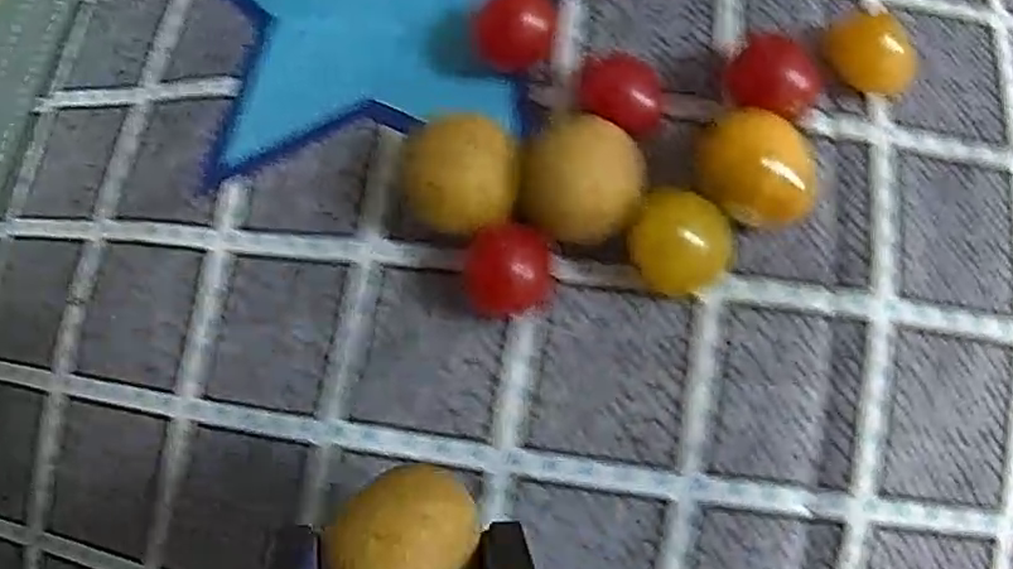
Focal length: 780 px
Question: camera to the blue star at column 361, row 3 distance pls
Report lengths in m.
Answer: It's 0.19 m away.

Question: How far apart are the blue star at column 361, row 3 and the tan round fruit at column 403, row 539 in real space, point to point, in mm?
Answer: It comes to 148 mm.

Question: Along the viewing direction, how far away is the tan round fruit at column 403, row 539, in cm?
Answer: The tan round fruit at column 403, row 539 sits about 11 cm away.

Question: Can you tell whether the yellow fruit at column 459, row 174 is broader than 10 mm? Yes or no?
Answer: Yes.

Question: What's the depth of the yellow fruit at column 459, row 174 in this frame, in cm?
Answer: Around 15 cm.

